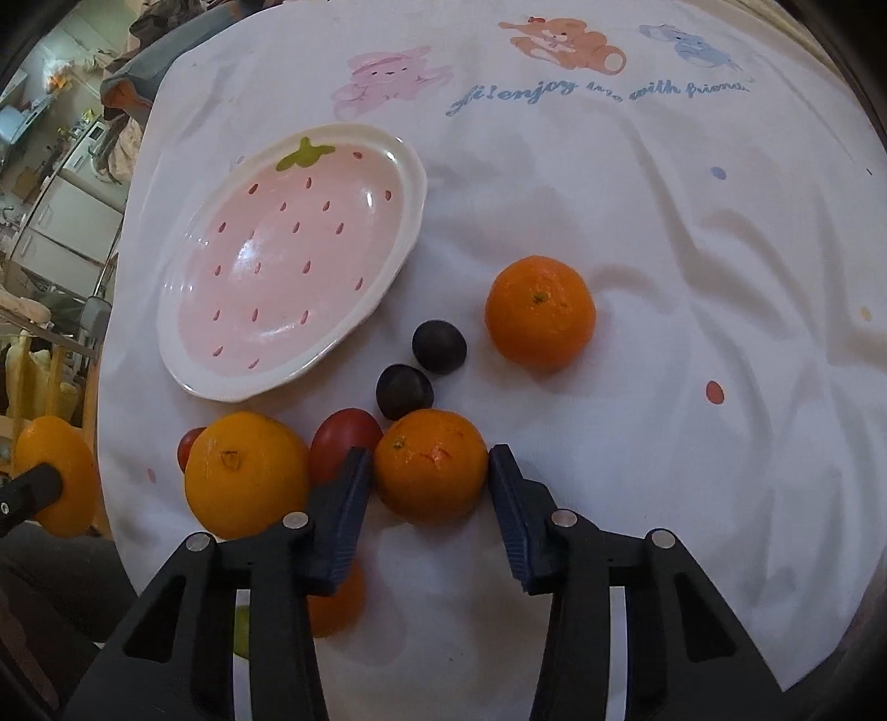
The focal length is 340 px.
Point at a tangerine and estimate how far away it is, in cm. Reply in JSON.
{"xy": [433, 466], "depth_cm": 10.6}
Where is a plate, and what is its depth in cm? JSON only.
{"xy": [200, 382], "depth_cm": 15.5}
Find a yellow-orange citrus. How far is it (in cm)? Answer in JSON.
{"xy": [246, 472], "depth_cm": 11.5}
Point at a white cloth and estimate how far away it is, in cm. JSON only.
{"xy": [665, 249], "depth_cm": 12.6}
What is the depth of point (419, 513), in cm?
10.8
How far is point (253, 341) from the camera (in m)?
0.18
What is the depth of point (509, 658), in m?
0.09
